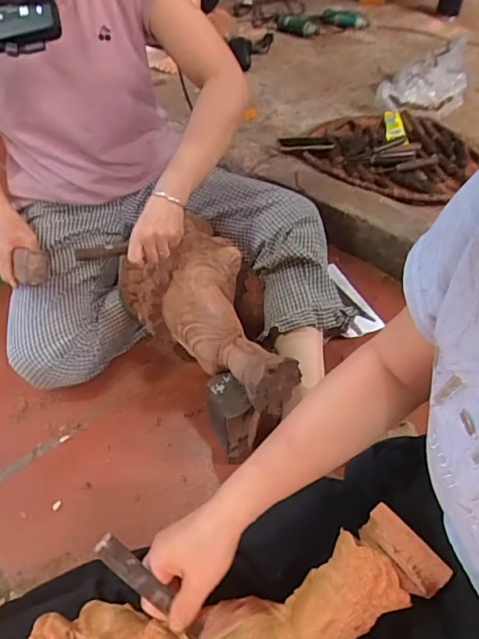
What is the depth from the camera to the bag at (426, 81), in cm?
159.0
